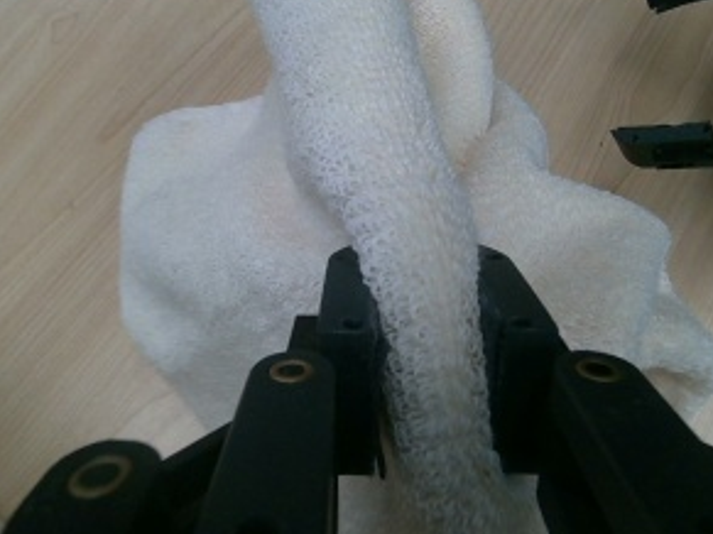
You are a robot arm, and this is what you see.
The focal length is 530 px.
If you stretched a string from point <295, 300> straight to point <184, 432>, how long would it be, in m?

0.135 metres

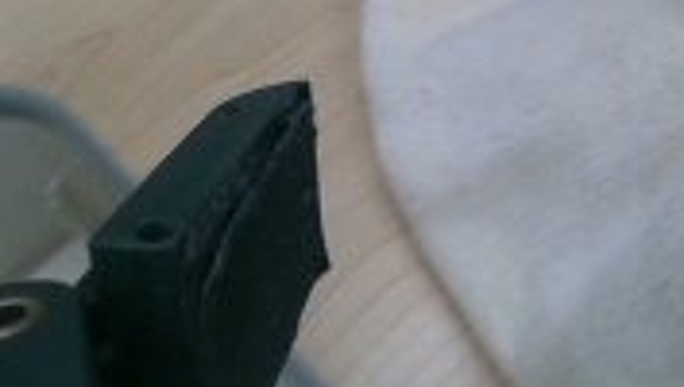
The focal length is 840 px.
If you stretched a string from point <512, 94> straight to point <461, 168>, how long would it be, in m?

0.032 metres

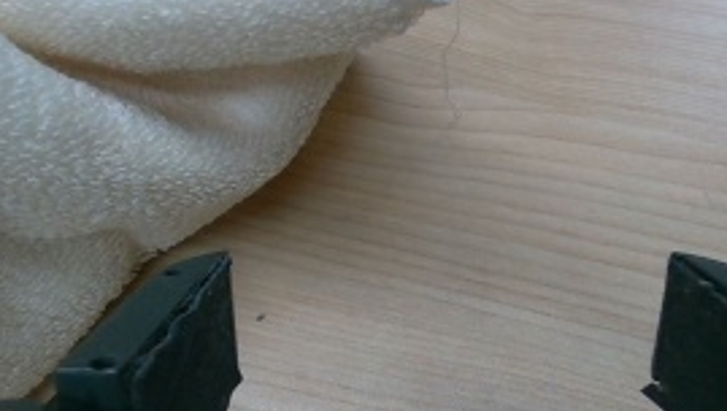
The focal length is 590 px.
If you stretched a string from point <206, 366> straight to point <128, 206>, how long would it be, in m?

0.060 metres

